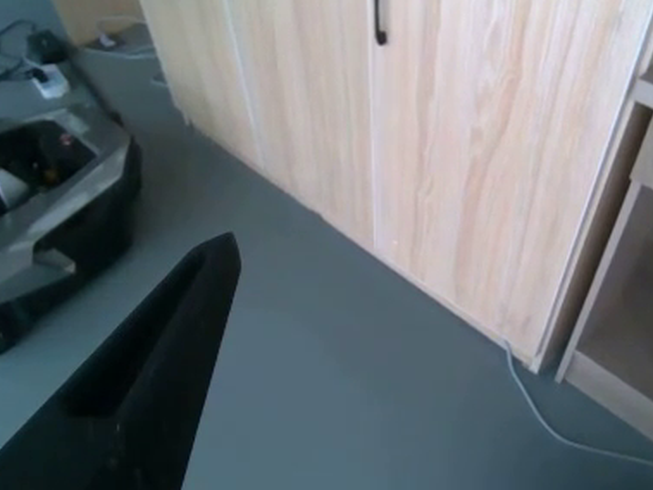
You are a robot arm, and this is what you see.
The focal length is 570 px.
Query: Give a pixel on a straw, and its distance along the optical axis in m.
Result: straw not visible
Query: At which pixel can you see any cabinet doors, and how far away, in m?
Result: (452,71), 0.79m
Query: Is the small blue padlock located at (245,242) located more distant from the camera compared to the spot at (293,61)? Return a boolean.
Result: no small blue padlock in view
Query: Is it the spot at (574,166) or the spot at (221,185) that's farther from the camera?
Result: the spot at (221,185)
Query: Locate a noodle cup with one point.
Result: no noodle cup in this image
